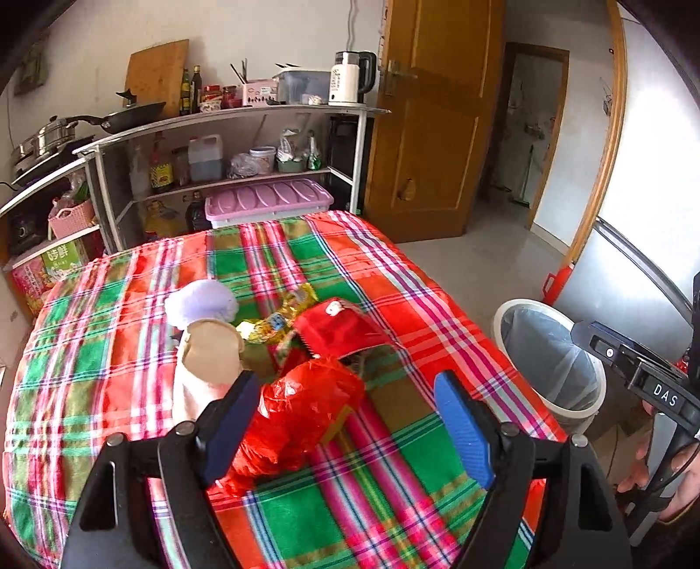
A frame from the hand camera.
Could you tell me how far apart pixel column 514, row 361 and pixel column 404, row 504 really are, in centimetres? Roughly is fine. About 42 cm.
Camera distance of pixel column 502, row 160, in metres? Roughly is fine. About 2.48 m.
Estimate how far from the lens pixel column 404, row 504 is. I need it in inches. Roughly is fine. About 6 in.
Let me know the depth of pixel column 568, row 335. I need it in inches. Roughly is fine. About 15 in.
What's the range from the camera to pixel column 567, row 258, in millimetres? About 969 mm.
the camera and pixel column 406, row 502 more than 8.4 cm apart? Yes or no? Yes.
